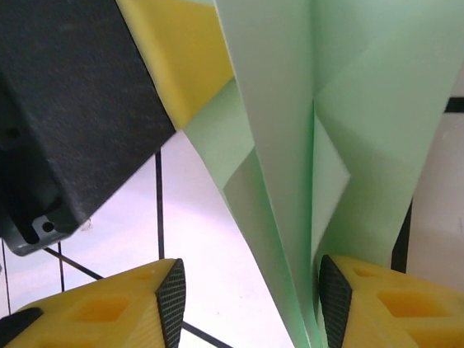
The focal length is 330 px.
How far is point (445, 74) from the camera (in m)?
0.078
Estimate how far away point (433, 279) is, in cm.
8.7
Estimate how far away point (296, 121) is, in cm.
8.6
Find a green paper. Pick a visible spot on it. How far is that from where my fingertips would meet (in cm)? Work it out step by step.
Where the fingertips would meet: pixel (252, 273), depth ≈ 9.3 cm
Green paper: pixel (380, 110), depth ≈ 8.6 cm
Forward = object depth − fingertip depth = 8.6 − 9.3 = -0.7 cm
Right of the fingertips ≈ 3.4 cm
Down from the fingertips ≈ -4.6 cm
Straight-line distance = √(forward² + right² + down²) = √((-0.7)² + 3.4² + (-4.6)²) = 5.8 cm
